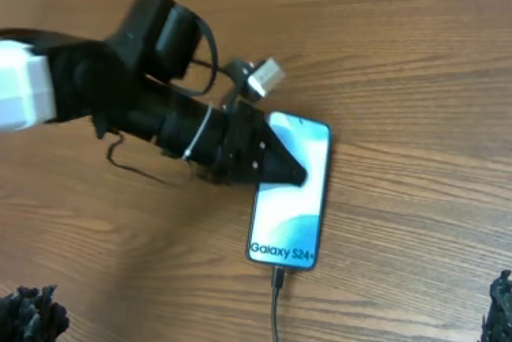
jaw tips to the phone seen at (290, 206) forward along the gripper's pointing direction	32.5 centimeters.
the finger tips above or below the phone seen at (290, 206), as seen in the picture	Below.
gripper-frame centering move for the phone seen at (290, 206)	1.7 centimeters to the right, 17.2 centimeters down.
